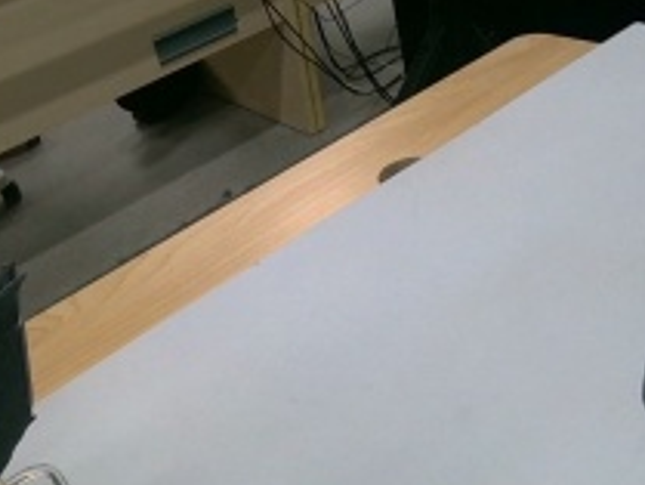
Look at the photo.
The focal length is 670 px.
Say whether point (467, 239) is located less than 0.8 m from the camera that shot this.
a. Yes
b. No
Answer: a
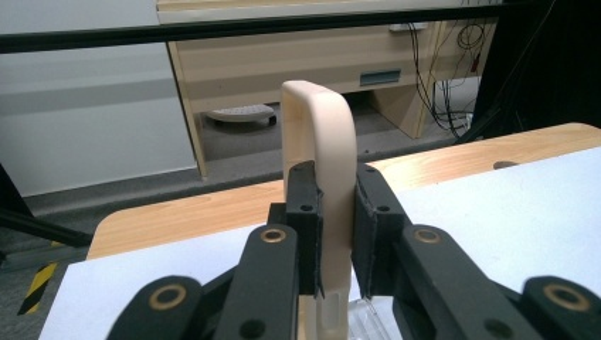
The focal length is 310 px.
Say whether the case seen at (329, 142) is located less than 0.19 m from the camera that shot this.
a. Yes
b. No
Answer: a
